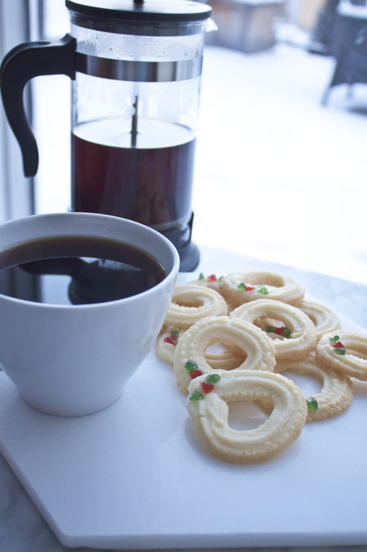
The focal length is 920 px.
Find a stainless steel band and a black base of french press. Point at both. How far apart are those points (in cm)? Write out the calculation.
Stainless steel band: at (138, 68), depth ≈ 63.0 cm
Black base of french press: at (184, 247), depth ≈ 70.7 cm
Difference across the image ≈ 12.4 cm
Depth difference = 70.7 - 63.0 = 7.7 cm
Straight-line distance = √(difference across the image² + depth difference²) = √(12.4² + 7.7²) = 14.6 cm
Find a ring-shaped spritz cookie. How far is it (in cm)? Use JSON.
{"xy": [247, 390], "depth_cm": 52.9}
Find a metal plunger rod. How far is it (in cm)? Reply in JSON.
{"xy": [134, 122], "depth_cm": 67.6}
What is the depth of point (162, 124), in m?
0.693
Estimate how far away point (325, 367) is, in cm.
57.7
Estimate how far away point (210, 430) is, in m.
0.514
